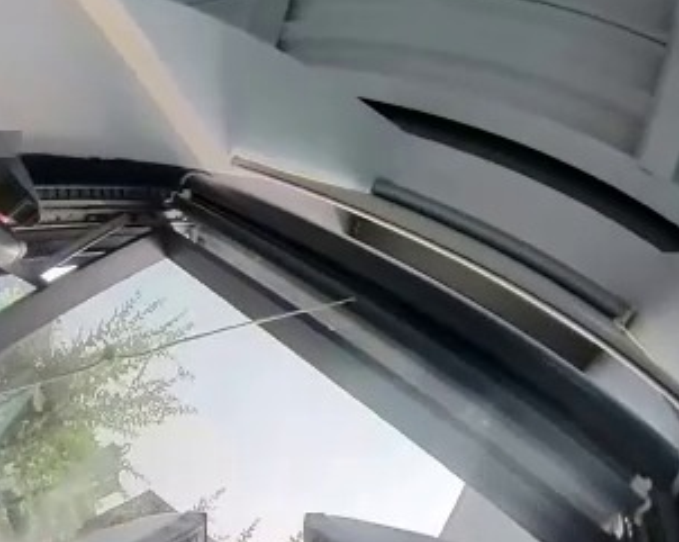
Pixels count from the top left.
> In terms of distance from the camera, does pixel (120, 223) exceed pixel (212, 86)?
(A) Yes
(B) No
(B)
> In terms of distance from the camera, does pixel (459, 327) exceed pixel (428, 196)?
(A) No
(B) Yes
(A)
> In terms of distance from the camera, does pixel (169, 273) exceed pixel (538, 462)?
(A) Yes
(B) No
(A)
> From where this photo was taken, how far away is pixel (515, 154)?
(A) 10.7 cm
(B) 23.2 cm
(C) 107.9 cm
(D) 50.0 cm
(C)
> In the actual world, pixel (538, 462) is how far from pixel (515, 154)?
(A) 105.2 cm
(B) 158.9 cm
(A)
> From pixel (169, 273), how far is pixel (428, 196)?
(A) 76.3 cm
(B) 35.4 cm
(A)
